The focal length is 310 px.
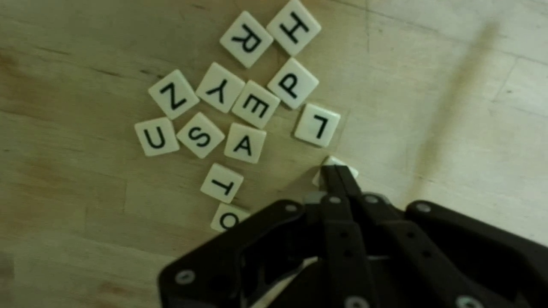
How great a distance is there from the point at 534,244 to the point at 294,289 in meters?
0.08

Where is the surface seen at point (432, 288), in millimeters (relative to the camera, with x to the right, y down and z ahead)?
(37, 31, 74)

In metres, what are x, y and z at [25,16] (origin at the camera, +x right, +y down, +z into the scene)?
(-0.117, -0.065, 0.147)

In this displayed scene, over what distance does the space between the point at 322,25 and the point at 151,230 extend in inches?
5.93

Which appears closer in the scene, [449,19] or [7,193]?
[449,19]

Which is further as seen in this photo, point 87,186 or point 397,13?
point 87,186

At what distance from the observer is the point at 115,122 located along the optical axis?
0.544ft

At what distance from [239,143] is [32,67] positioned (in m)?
0.11

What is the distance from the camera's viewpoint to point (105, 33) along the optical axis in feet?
0.49

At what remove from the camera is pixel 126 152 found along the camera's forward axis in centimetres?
17.2

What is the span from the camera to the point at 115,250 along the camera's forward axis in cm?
19.6

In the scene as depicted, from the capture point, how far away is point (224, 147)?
171 mm

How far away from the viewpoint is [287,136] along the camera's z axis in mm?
168

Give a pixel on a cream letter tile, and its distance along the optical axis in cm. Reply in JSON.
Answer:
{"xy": [333, 161], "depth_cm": 17.2}

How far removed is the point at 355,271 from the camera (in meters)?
0.08

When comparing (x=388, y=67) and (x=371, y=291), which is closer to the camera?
(x=371, y=291)

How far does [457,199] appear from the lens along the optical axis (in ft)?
0.60

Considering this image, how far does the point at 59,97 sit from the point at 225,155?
0.09 meters
